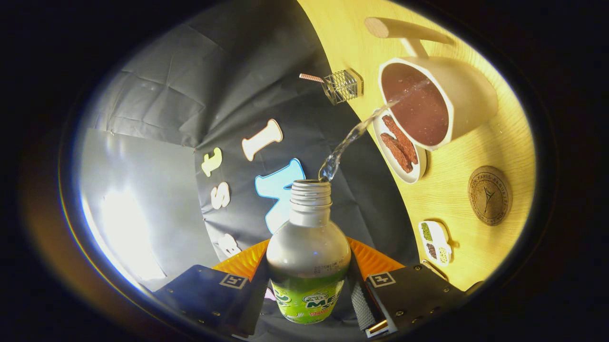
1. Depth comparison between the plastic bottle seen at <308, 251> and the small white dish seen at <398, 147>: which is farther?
The small white dish.
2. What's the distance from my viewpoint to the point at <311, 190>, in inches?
3.8 in.
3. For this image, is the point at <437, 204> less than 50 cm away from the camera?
Yes.
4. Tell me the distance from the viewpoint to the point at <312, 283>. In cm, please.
8.2 cm.
